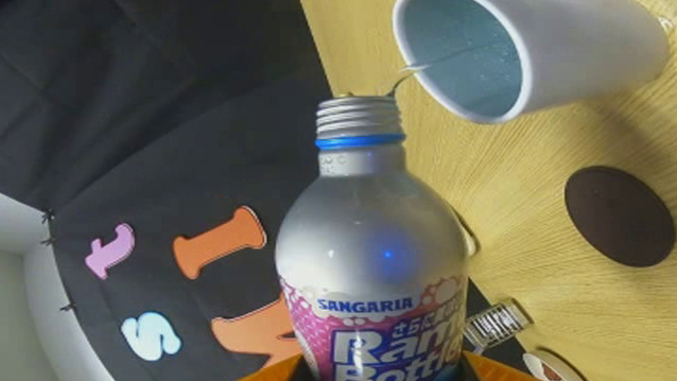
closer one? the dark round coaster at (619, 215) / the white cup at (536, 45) the white cup
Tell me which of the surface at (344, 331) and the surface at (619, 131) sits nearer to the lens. the surface at (344, 331)
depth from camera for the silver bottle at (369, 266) ~0.083 m
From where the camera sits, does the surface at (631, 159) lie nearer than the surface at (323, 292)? no
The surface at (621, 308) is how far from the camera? ~0.159 m
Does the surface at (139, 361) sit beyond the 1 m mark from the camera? no
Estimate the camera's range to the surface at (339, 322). ~0.087 m
